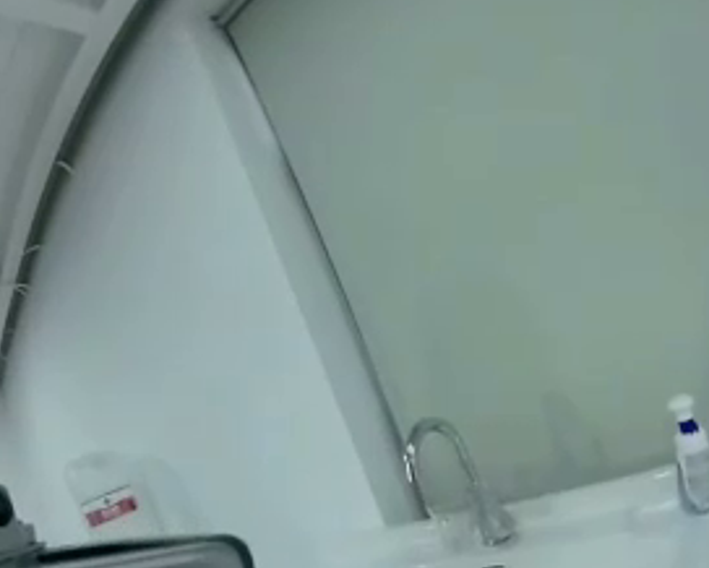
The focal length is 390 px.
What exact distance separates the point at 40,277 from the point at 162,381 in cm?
144.0

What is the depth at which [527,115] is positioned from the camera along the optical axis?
784 millimetres

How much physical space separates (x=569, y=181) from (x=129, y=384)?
58.44 inches

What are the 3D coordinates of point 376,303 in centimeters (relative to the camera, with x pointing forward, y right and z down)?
(93.9, 5.2, 4.4)

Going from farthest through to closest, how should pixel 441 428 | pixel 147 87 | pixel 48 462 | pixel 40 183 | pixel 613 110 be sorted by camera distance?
pixel 48 462 → pixel 40 183 → pixel 147 87 → pixel 613 110 → pixel 441 428

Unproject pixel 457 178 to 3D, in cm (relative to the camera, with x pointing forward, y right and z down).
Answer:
(85.6, 21.5, -23.0)

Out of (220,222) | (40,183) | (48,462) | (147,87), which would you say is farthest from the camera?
(48,462)

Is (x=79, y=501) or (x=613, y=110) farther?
(x=79, y=501)

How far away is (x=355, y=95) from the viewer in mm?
1017

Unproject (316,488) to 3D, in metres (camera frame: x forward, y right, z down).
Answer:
(0.826, -0.093, 0.469)

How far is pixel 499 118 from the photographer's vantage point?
0.82 m

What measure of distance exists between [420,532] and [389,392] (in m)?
0.34

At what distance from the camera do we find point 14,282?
2.09 meters

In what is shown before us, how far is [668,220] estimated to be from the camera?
24.60 inches

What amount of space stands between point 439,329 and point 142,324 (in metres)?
0.99

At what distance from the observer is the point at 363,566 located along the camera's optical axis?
0.66 m

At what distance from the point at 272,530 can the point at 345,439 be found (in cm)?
39.9

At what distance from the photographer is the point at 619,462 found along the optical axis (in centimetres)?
60.7

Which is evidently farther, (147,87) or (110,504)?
(147,87)

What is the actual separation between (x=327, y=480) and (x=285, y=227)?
0.62m

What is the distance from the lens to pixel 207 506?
1062mm

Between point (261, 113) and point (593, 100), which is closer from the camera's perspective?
point (593, 100)

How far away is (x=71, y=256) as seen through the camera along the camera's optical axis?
1657 mm
